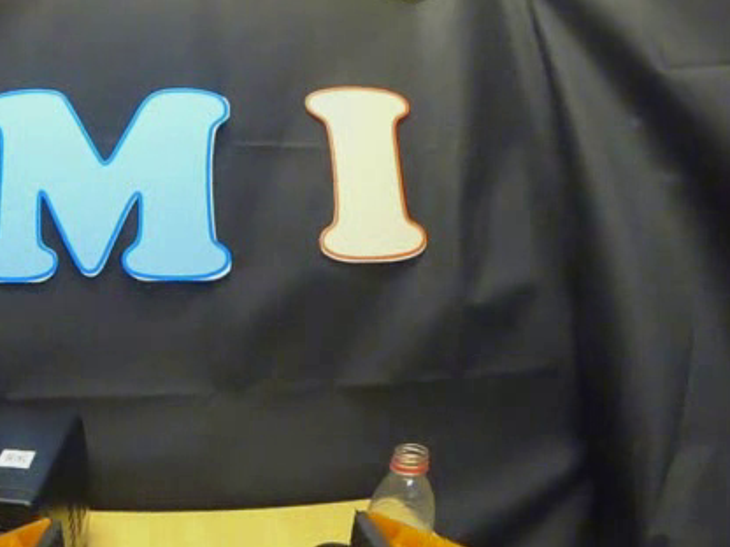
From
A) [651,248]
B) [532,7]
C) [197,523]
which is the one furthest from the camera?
[532,7]

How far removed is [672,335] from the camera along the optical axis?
701 millimetres

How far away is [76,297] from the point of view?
62.7 centimetres

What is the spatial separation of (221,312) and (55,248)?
233 millimetres

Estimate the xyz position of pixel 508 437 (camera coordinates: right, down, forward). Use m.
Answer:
(0.233, 0.276, 0.823)

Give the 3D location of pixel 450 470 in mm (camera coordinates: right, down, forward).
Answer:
(139, 320, 783)

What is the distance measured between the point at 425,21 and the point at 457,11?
82 millimetres

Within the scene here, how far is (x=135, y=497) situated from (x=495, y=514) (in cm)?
51.4

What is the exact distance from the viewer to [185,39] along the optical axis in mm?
700

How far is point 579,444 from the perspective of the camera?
32.11 inches

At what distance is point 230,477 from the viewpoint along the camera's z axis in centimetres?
67.1

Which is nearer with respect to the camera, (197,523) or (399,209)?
(197,523)

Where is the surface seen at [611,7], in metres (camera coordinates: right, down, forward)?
(0.445, -0.481, 0.779)

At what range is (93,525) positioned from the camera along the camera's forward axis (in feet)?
1.79

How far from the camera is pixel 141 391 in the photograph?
64.6 cm

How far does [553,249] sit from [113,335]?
66.8 cm

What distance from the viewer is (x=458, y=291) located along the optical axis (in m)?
0.82

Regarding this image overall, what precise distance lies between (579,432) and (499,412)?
0.484ft

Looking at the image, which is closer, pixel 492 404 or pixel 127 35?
pixel 127 35

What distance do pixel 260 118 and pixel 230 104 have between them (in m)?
0.05

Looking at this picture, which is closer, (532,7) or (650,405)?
(650,405)

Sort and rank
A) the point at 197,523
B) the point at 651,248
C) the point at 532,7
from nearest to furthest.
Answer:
the point at 197,523 → the point at 651,248 → the point at 532,7

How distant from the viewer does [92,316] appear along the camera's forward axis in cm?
63.2
